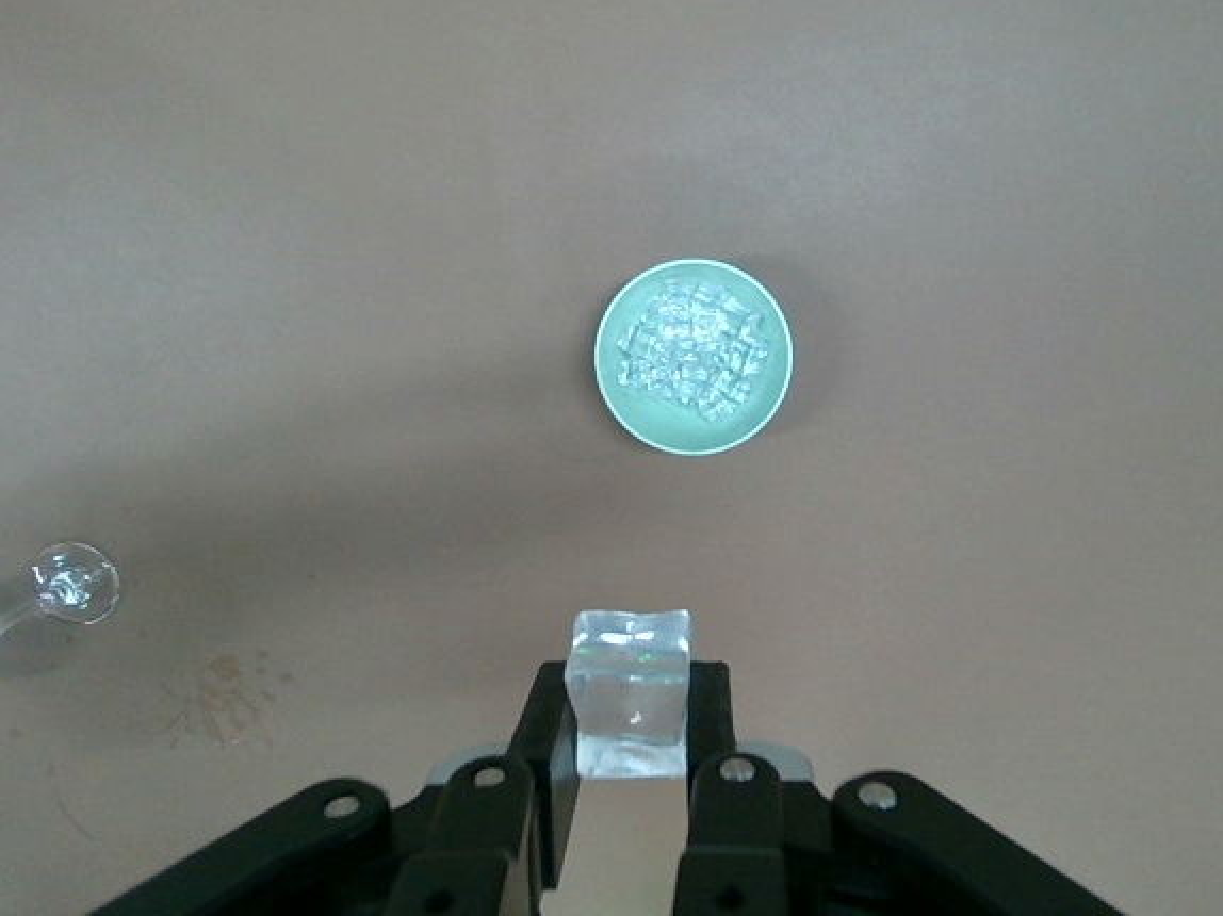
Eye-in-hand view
| width across the ice located at (x=627, y=672) | 0.8 inches |
| true width of the pale green bowl located at (x=670, y=427) | 5.3 inches |
| dist the pale green bowl located at (x=670, y=427) to the ice located at (x=627, y=672) | 17.6 inches |
